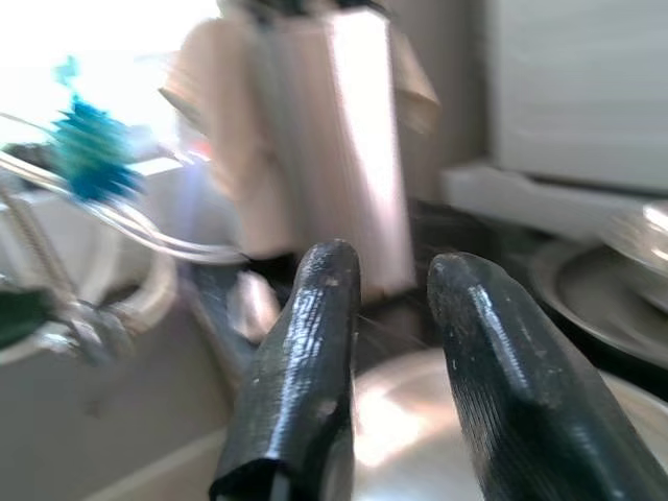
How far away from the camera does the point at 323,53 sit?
1.024ft

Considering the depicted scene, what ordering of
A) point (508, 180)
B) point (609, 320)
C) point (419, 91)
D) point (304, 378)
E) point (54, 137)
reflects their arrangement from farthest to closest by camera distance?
point (508, 180) → point (419, 91) → point (54, 137) → point (609, 320) → point (304, 378)

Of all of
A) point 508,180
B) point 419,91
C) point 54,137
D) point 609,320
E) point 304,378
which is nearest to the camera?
point 304,378

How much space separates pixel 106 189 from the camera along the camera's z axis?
1.148 ft

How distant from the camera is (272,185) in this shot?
1.358ft

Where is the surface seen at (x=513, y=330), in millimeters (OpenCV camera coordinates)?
(27, 13, 64)

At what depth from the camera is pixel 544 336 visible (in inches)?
2.50

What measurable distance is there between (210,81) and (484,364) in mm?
384

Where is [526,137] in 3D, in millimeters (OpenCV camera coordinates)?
(217, -123, 477)

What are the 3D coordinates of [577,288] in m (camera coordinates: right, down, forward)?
(0.179, 0.033, 0.310)

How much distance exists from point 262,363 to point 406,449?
18.1cm

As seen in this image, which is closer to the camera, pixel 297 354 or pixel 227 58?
pixel 297 354

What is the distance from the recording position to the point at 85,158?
0.339 meters

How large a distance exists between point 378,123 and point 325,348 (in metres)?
0.306

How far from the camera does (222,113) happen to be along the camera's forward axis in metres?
0.387

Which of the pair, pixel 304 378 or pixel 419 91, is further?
pixel 419 91

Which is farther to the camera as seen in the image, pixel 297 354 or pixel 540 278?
pixel 540 278

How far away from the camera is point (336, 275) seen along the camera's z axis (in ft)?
0.257

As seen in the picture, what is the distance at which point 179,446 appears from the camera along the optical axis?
21.03 inches

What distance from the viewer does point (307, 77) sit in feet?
1.042

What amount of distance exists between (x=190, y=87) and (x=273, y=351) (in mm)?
383

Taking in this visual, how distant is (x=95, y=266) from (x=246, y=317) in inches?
9.90

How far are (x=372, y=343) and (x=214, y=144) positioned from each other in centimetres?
23.4
